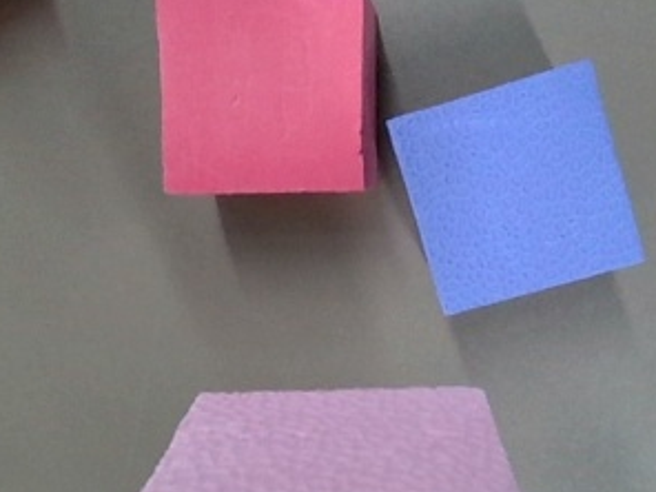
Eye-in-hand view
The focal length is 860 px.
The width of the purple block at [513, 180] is 6.0 centimeters.
